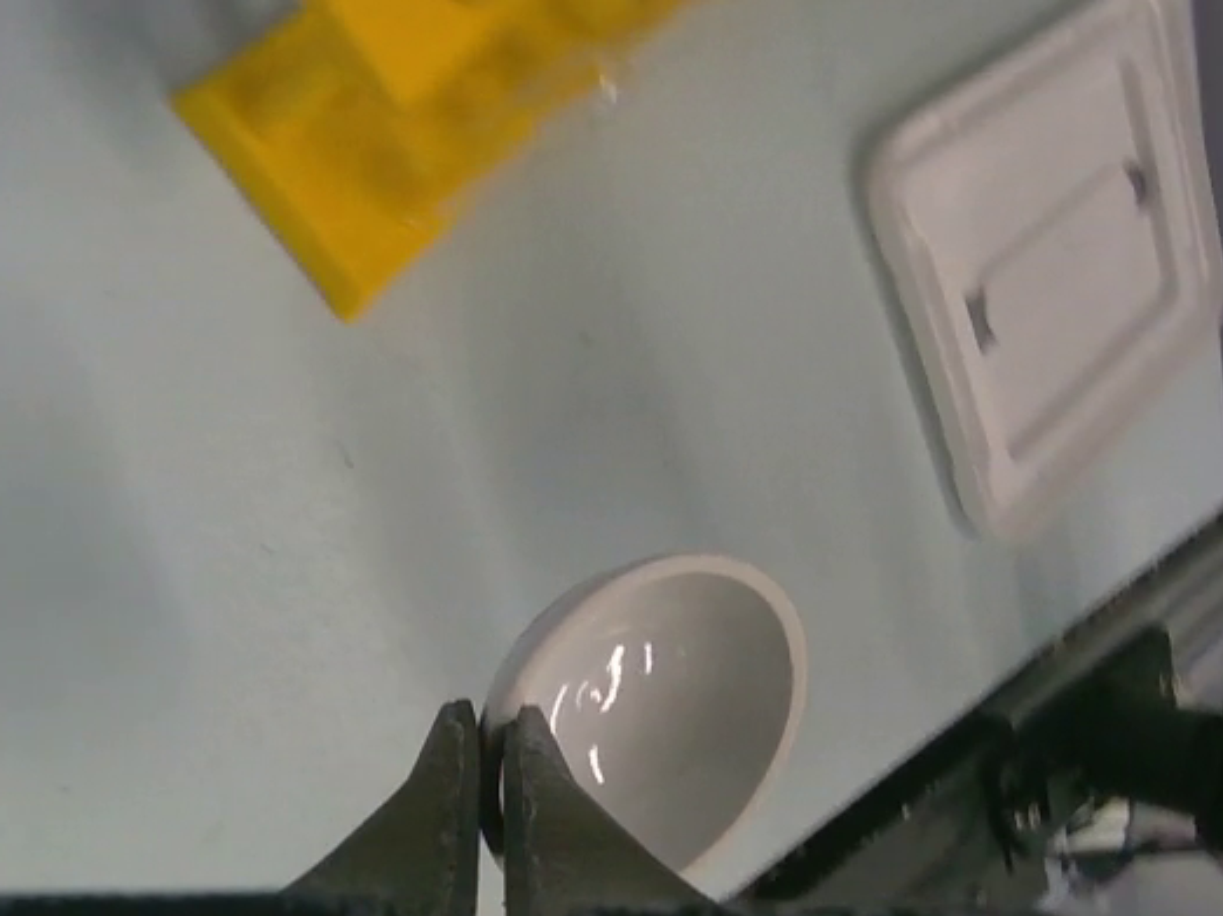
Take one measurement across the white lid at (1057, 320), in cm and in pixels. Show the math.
Actual span ≈ 22.3 cm
Opposite edges: (1022, 48), (1077, 473)
Span in pixels = √((1077 − 1022)² + (473 − 48)²) = 429 px
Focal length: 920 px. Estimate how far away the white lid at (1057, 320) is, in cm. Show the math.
Depth = focal length × actual span / span in pixels = 920 × 22.3 / 429 = 47.8 cm
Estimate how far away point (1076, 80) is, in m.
0.488
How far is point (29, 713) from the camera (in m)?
0.250
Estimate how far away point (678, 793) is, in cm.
16.9
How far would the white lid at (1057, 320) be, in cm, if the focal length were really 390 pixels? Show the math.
Depth = focal length × actual span / span in pixels = 390 × 22.3 / 429 = 20.3 cm
